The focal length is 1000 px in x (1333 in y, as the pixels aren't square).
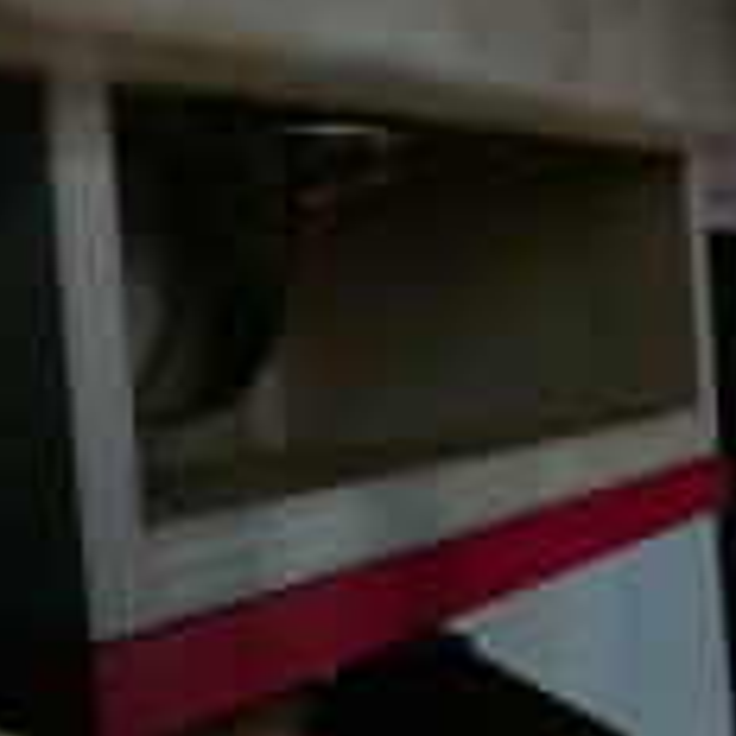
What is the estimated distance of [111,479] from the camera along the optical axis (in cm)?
7.7

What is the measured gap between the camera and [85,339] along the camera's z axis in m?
0.077

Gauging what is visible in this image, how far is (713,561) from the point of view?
14.40 inches

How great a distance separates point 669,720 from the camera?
0.331 metres

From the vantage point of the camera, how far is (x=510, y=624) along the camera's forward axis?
26.9 cm
